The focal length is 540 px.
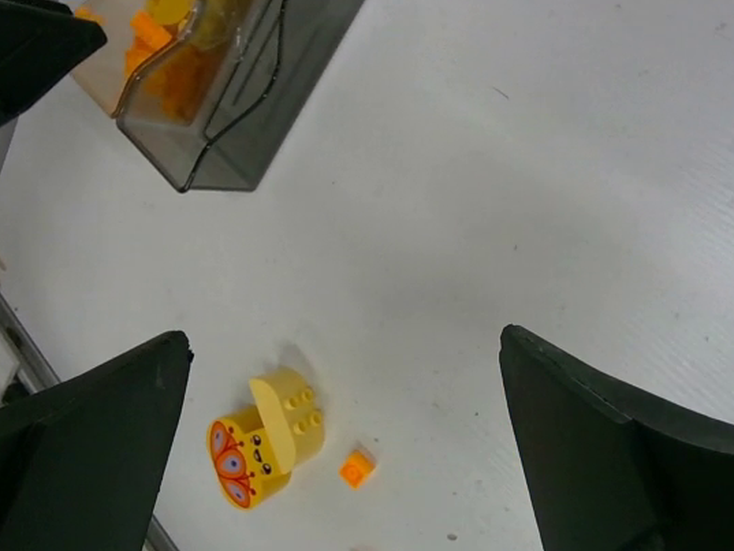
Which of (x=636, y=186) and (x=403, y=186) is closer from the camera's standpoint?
(x=636, y=186)

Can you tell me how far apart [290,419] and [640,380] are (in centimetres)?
19.9

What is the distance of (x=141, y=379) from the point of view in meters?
0.117

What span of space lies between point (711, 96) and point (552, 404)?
0.204 meters

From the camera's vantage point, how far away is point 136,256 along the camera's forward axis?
440 mm

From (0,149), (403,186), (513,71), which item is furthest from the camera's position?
(0,149)

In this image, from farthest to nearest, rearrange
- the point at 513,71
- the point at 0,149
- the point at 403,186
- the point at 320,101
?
the point at 0,149
the point at 320,101
the point at 403,186
the point at 513,71

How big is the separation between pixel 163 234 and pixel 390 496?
0.258 m

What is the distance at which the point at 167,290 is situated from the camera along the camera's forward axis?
42.4 centimetres

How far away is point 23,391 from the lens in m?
0.541

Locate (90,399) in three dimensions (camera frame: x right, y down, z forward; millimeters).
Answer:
(-50, 22, 96)

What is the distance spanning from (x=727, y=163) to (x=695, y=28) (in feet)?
0.206

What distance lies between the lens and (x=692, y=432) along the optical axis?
0.075 metres

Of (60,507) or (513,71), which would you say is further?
(513,71)

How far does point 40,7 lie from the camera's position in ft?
0.944

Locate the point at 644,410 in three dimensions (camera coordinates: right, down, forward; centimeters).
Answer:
(4.4, 2.2, 8.6)

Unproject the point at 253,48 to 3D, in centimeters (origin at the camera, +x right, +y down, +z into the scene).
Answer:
(-7.7, -15.4, 36.3)

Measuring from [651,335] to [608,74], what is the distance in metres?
0.127

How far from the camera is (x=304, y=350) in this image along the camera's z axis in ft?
1.186

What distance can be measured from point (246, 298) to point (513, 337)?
274 mm

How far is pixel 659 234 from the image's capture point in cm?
25.3

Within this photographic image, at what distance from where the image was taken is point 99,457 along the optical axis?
0.322ft

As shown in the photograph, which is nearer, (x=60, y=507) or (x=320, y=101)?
(x=60, y=507)
